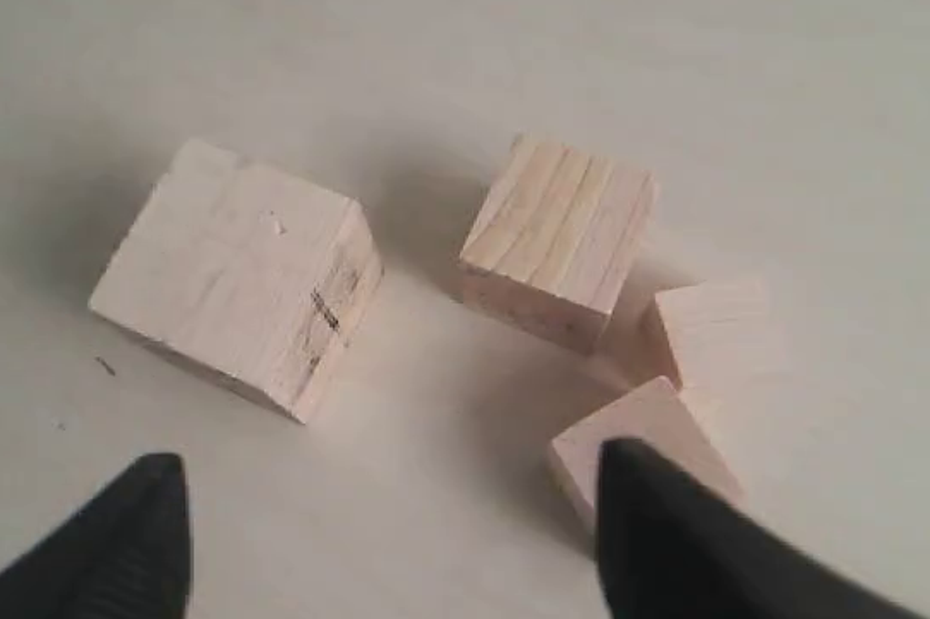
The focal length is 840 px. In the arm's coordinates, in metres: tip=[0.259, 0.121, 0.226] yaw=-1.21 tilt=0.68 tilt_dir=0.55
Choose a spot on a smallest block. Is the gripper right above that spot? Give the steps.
Smallest block: at (714, 340)
Spot straight below the gripper: (457, 532)
Error right in the image ≈ 0.099 m
Error up in the image ≈ 0.070 m
Image right, in the arm's axes = (cos(yaw), sin(yaw)) = (cos(-1.21), sin(-1.21)) = (0.353, -0.936)
Image up, in the arm's axes = (-sin(yaw), cos(yaw)) = (0.936, 0.353)
Move = error right * image right + error up * image up = 0.099 * (0.353, -0.936) + 0.070 * (0.936, 0.353) = (0.100, -0.068) m
Goal = tip + move = (0.259, 0.121) + (0.100, -0.068) = (0.359, 0.053) m
Distance to move = sqrt(0.100^2 + (-0.068)^2) = 0.121 m
Lined up (within 0.02 m)? 0.121 >= 0.02, so no
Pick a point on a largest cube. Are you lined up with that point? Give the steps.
Largest cube: at (246, 268)
Spot straight below the gripper: (457, 532)
Error right in the image ≈ -0.075 m
Error up in the image ≈ 0.092 m
Image right, in the arm's axes = (cos(yaw), sin(yaw)) = (cos(-1.21), sin(-1.21)) = (0.353, -0.936)
Image up, in the arm's axes = (-sin(yaw), cos(yaw)) = (0.936, 0.353)
Move = error right * image right + error up * image up = -0.075 * (0.353, -0.936) + 0.092 * (0.936, 0.353) = (0.060, 0.103) m
Goal = tip + move = (0.259, 0.121) + (0.060, 0.103) = (0.319, 0.224) m
Distance to move = sqrt(0.060^2 + 0.103^2) = 0.119 m
Lined up (within 0.02 m)? 0.119 >= 0.02, so no
